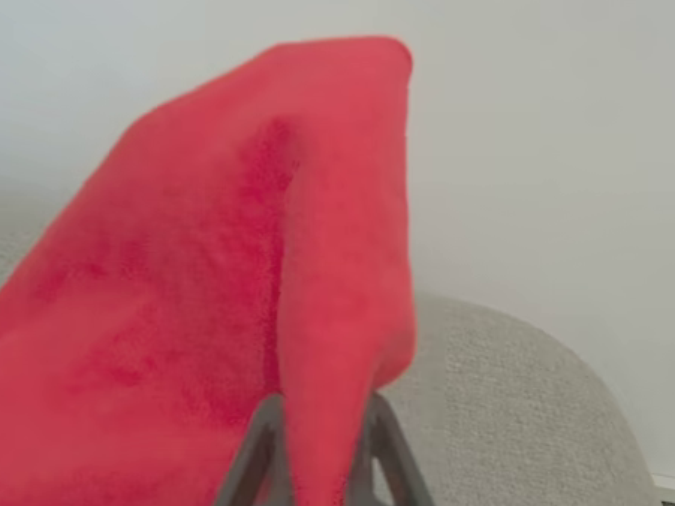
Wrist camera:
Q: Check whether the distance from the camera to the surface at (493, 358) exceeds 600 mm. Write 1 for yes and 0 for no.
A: 0
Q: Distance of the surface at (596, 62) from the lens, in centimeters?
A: About 41.5 cm
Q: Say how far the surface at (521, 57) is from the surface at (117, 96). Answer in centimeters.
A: About 22.1 cm
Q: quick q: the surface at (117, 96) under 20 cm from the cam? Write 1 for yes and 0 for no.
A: 0
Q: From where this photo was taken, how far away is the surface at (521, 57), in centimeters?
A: About 41.6 cm
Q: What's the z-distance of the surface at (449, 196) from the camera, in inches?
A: About 18.3 in
